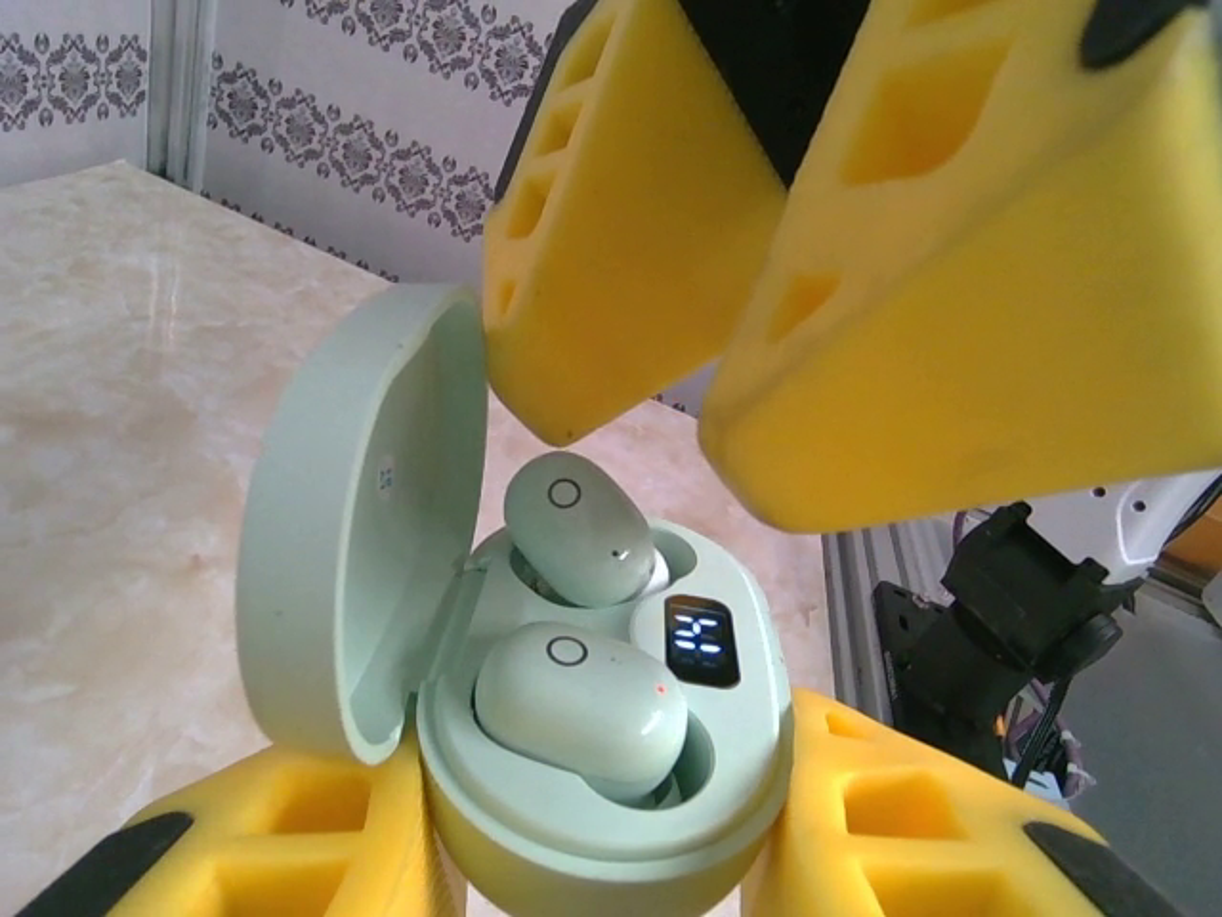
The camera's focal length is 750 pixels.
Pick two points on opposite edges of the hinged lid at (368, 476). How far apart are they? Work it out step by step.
Actual span: about 4.7 cm
Edge pixels: (311, 747), (409, 285)
Span in the image = sqrt((409 - 311)^2 + (747 - 285)^2) = 472 px
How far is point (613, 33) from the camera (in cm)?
10.1
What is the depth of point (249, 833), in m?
0.063
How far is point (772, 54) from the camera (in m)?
0.111
